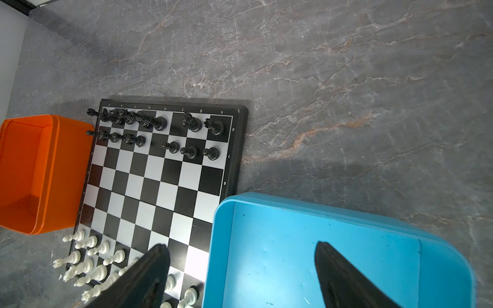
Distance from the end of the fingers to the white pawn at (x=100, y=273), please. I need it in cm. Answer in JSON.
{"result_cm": 28.3}

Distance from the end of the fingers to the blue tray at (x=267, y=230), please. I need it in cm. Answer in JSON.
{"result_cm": 11.6}

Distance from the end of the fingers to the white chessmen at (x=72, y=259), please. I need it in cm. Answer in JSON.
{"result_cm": 34.2}

